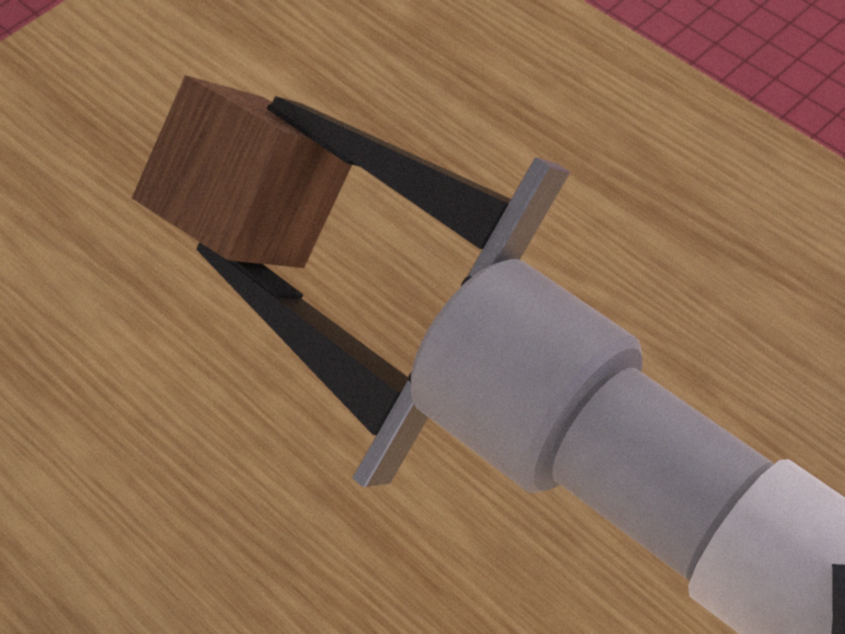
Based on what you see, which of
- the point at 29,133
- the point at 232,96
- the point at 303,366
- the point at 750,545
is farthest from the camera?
the point at 29,133

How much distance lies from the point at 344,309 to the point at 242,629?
14.2 centimetres

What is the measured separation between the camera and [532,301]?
1.505ft

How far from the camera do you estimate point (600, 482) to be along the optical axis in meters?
0.443

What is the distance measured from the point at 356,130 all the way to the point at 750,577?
197 mm

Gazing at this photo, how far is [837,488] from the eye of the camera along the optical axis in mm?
555

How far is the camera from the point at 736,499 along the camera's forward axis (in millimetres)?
426

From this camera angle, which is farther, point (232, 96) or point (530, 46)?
point (530, 46)

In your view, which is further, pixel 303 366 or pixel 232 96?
pixel 303 366

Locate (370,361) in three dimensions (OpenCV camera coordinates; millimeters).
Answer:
(-17, 15, 502)

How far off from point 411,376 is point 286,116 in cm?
10.5

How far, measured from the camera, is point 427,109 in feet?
2.216

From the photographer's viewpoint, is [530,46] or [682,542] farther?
[530,46]

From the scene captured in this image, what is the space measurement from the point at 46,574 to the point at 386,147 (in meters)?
0.199

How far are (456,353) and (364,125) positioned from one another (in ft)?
0.781

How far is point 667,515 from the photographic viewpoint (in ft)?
1.416

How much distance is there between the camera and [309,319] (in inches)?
20.09

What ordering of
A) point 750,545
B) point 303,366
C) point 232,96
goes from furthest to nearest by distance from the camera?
point 303,366 → point 232,96 → point 750,545

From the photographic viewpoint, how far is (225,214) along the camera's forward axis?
50.6 centimetres

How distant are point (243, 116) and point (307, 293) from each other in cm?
12.7

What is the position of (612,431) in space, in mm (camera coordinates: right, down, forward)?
(55, 33, 441)

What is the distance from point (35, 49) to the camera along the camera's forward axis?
0.708m

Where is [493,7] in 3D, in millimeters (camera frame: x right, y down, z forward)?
(34, -145, 713)
